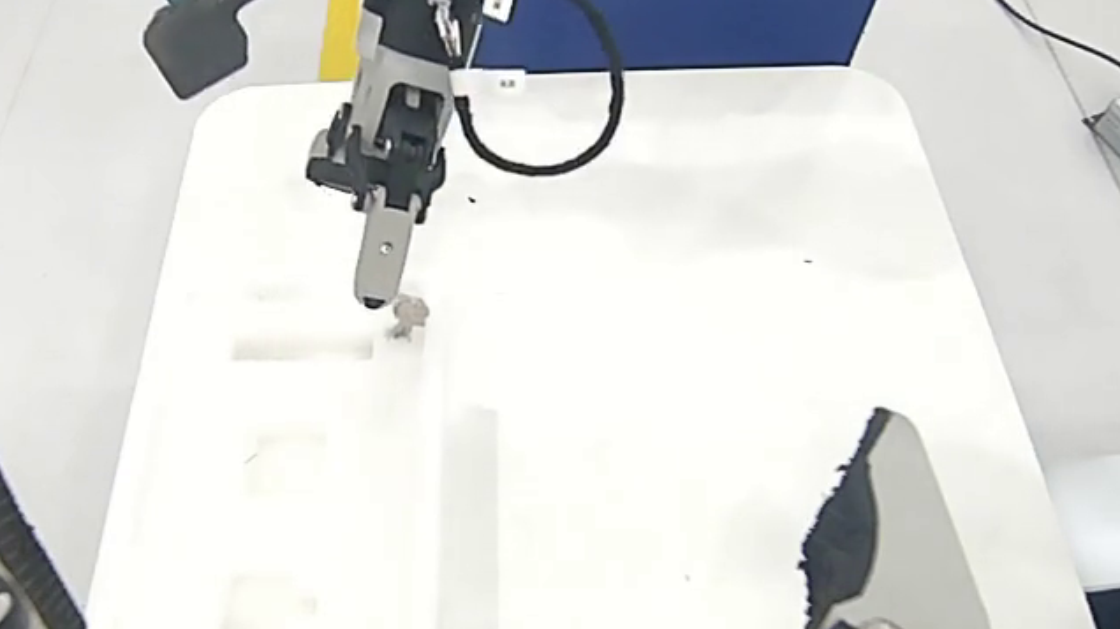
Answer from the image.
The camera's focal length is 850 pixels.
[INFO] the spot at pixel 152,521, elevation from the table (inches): 1.4
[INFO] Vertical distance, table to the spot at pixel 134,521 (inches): 1.5
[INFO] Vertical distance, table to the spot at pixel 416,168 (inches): 8.3
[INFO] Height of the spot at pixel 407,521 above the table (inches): 1.4
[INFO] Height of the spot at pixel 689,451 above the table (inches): 0.0
